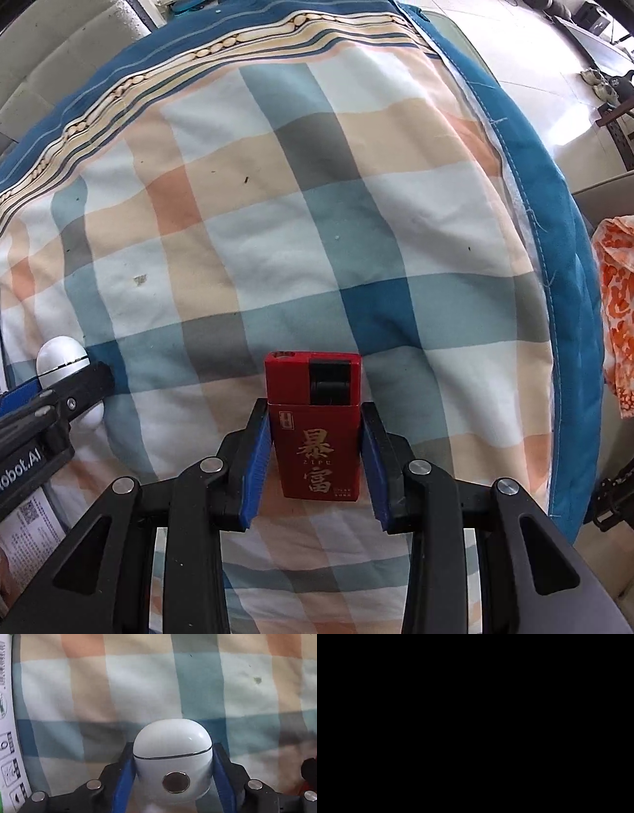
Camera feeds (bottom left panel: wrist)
To grasp the white earbud case seen at (173, 760), the gripper must open about 4.1 centimetres.
In this photo, of the checked quilt seen at (203, 658) and the white earbud case seen at (173, 760), the one closer to the camera is the white earbud case.
